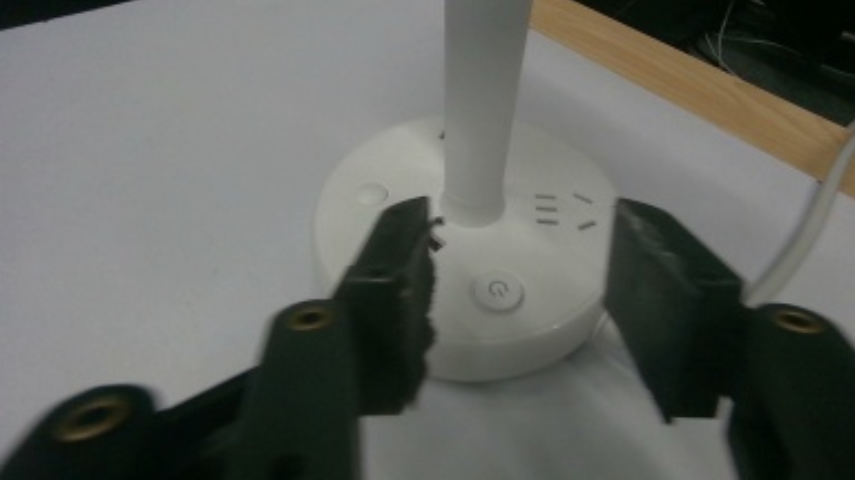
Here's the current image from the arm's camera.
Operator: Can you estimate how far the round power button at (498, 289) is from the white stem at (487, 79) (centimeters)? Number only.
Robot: 6.5
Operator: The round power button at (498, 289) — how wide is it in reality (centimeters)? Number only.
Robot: 1.6
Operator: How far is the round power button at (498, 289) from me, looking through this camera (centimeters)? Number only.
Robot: 15.5
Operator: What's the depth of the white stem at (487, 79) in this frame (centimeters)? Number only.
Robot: 13.2
